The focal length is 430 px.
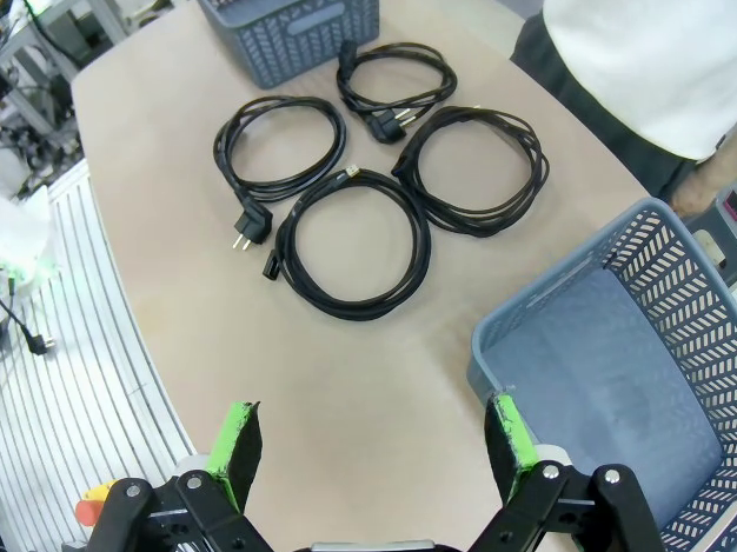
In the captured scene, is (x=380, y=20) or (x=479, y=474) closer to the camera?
(x=479, y=474)

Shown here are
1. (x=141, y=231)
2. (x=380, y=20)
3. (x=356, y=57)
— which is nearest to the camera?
(x=141, y=231)

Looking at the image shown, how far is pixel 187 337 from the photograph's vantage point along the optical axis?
0.432 m

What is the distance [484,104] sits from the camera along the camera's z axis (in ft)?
1.659

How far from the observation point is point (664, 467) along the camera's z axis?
0.331m

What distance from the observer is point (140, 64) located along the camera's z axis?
619 mm

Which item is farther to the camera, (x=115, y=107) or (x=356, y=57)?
(x=115, y=107)

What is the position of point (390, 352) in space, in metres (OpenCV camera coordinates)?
(0.021, 0.074, 0.407)

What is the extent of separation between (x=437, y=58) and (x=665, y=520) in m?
0.644

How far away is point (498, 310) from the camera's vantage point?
284mm

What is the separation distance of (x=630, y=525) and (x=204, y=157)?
566mm

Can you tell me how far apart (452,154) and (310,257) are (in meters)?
0.205

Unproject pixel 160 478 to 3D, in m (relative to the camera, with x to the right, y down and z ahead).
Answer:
(-0.296, 0.287, 0.508)

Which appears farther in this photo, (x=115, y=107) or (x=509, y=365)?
(x=115, y=107)

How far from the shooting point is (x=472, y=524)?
1.116 ft

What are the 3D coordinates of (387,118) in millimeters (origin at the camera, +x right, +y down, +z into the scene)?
(22, -183, 470)

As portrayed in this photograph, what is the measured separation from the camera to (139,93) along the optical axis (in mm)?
588

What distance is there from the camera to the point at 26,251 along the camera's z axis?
2.032ft

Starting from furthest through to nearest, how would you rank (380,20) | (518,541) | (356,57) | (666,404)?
(380,20), (356,57), (666,404), (518,541)

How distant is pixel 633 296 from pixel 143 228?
585mm

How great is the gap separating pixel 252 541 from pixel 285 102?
0.520 metres

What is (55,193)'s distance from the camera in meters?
0.731

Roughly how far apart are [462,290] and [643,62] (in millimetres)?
359
